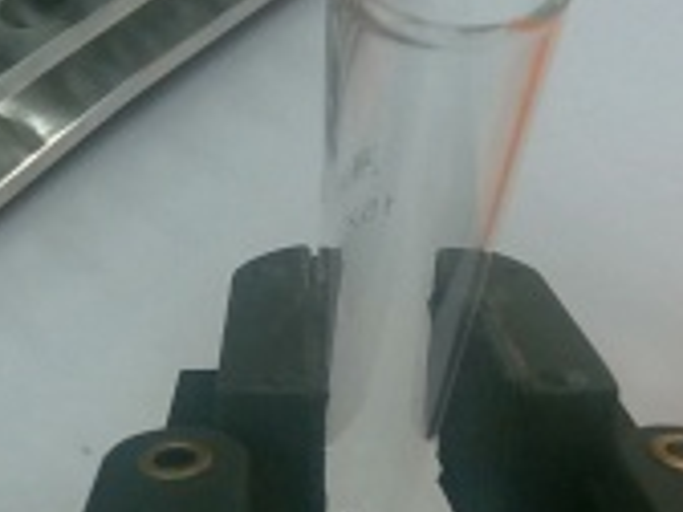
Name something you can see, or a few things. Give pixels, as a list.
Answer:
- clear glass test tube [432, 111]

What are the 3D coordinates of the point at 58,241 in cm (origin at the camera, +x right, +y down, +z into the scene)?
(-7.6, -0.4, 23.8)

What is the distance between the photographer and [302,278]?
9.4 centimetres

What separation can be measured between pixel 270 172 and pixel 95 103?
0.05 m

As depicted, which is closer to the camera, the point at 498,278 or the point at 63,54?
the point at 498,278

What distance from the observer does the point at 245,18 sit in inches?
11.57

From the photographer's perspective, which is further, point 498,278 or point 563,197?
point 563,197

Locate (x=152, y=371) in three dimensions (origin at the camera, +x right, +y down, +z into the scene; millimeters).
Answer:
(-46, 29, 214)

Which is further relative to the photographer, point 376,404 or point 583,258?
point 583,258

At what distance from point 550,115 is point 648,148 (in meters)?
0.03

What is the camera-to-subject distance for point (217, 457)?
72 millimetres

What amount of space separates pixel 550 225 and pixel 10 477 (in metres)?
0.15

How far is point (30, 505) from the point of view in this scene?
0.19 metres

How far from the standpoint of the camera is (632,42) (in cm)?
28.8

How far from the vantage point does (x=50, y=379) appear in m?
0.21

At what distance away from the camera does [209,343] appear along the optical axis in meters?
0.22

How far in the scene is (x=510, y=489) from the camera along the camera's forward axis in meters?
0.08

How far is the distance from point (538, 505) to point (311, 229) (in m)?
0.17
